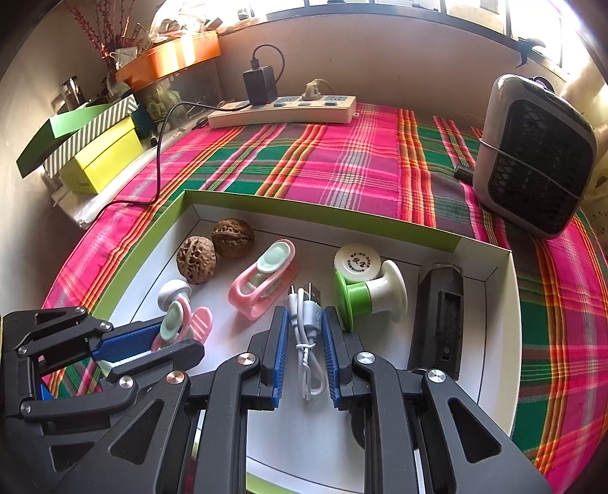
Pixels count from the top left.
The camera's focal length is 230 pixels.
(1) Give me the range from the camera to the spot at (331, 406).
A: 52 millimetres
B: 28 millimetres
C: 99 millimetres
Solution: C
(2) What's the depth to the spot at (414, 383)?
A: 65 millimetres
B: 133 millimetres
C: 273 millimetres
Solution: A
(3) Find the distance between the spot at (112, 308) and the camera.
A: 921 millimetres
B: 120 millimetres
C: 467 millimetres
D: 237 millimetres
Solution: B
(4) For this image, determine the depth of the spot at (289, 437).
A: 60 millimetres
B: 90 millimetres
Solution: B
